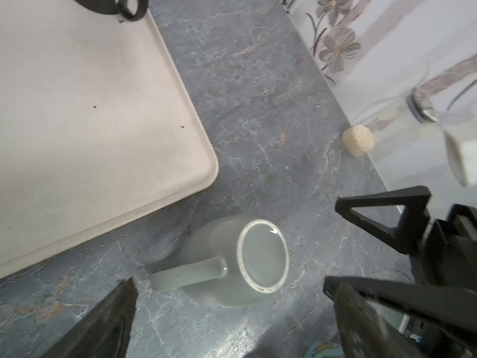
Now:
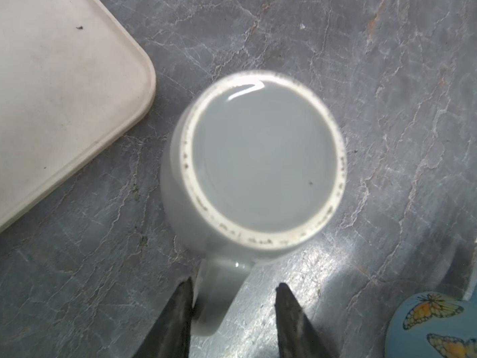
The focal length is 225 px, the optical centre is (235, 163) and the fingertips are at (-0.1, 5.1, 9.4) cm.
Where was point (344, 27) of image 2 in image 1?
[305, 175]
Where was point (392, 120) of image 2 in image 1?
[321, 234]
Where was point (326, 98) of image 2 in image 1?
[291, 210]
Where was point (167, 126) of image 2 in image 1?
[212, 197]
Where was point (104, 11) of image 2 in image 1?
[198, 123]
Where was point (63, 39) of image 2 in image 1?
[172, 129]
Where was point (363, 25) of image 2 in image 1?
[315, 178]
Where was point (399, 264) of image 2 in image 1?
[313, 320]
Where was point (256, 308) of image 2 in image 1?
[237, 322]
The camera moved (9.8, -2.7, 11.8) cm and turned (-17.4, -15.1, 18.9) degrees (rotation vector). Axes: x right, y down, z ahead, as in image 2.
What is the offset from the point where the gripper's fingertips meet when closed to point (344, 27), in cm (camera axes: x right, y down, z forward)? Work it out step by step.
In image 1: (305, 175)
Lens distortion: small, but non-square pixels can throw off triangulation
Depth by eye ~ 21.8 cm
Right of the camera ~ 10.6 cm
Down from the camera ~ -12.4 cm
From the fingertips = (right, down, depth) - fingertips = (10.6, -12.4, 21.8) - (-0.1, 5.1, 9.4) = (10.7, -17.5, 12.4) cm
If I closed now, would that point be between the fingertips? no
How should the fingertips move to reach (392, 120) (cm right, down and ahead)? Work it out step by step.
In image 1: (321, 234)
Lens distortion: small, but non-square pixels can throw off triangulation
Depth by eye ~ 20.5 cm
Right of the camera ~ 14.3 cm
Down from the camera ~ -3.7 cm
From the fingertips = (right, down, depth) - fingertips = (14.3, -3.7, 20.5) - (-0.1, 5.1, 9.4) = (14.4, -8.8, 11.1) cm
If I closed now, would that point be between the fingertips? no
